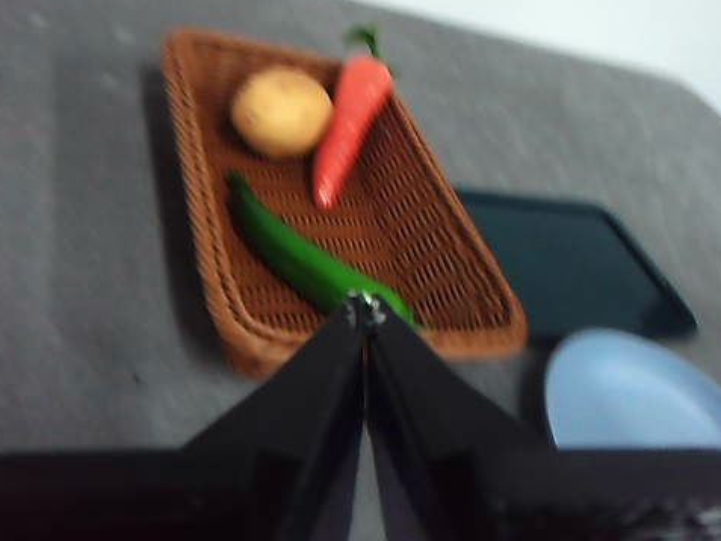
Looking at the orange carrot and the pepper, what sits nearer the lens is the pepper.
By my estimate, the yellowish potato is 472 mm from the camera.
The breadth of the yellowish potato is about 69 mm.
